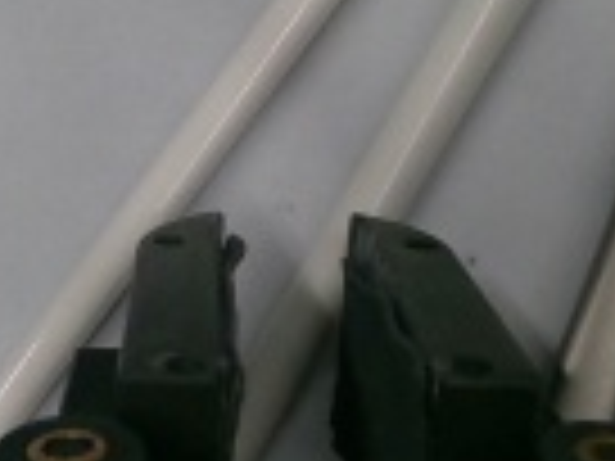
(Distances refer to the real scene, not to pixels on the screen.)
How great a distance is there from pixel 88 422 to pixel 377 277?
2.7cm

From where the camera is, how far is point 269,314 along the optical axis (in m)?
0.115

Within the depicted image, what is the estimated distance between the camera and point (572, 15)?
12.5 centimetres

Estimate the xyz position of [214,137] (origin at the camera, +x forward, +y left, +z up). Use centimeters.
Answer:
(12.0, 1.2, 1.1)

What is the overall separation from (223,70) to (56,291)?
0.034m

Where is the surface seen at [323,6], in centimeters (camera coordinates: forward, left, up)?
(12.4, -0.2, 2.8)

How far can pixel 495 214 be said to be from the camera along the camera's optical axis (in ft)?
0.389

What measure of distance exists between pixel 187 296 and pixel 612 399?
0.055 metres

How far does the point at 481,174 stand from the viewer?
12.0cm

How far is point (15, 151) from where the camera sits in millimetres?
119

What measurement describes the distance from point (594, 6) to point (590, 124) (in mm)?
15

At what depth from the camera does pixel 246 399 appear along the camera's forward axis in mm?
113

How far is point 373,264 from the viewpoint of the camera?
0.278 ft

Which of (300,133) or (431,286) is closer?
(431,286)

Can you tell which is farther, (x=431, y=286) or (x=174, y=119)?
(x=174, y=119)

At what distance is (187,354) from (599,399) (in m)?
0.057

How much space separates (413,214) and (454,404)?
0.171 feet

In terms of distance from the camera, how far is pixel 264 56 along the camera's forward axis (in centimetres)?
12.3

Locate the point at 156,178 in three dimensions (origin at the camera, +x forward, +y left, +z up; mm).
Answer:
(119, 19, 6)

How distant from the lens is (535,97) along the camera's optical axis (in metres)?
0.122
